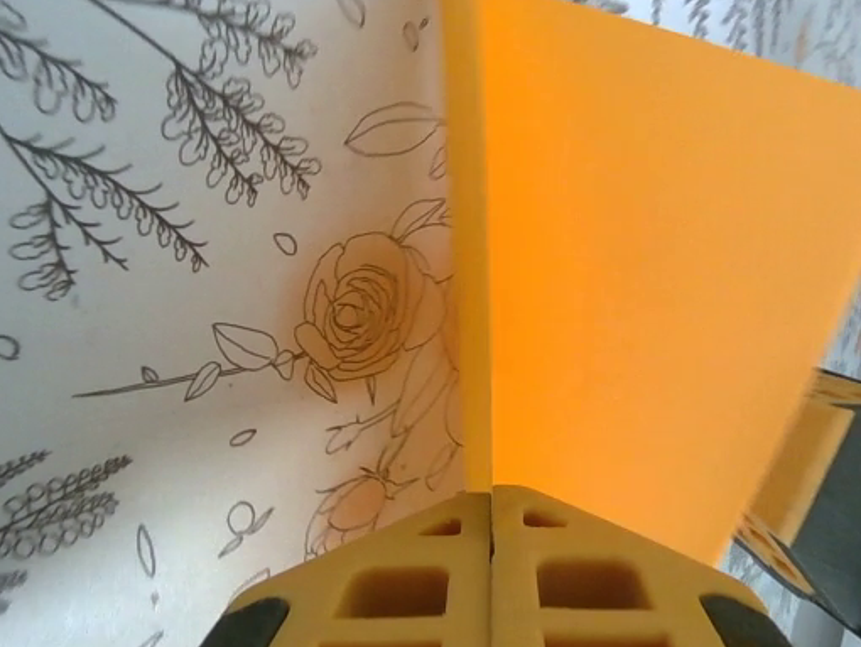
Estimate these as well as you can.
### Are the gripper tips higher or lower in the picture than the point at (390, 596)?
In the picture, the gripper tips appear higher than the point at (390, 596).

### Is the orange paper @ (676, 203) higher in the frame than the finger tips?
Yes.

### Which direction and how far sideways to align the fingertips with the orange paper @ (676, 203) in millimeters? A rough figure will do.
To line the gripper up with the orange paper @ (676, 203), it needs to move 32 mm to the right.

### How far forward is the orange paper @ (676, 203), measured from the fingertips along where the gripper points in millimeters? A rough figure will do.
Ignoring sideways offset, the orange paper @ (676, 203) is ahead of the fingertips along the gripper's axis by 39 mm.

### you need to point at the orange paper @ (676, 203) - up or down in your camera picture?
Per the wrist feed, pointing the jaws at the orange paper @ (676, 203) needs a move up.

